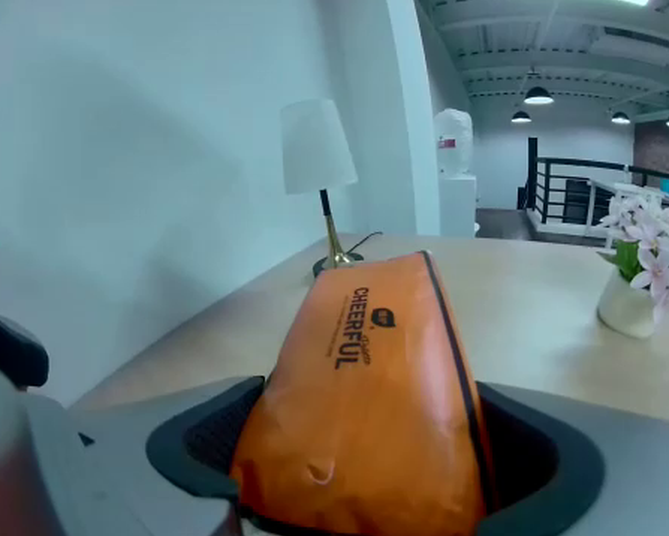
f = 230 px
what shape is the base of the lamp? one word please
round
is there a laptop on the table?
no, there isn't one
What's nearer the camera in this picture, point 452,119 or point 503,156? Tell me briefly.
The closer one is point 452,119.
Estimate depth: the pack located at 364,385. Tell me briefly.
I'd say 8cm.
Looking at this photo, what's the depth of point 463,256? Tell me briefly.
I'd say 50cm.
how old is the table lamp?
can't tell from the photo
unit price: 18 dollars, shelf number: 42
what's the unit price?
the unit price is 18 dollars.
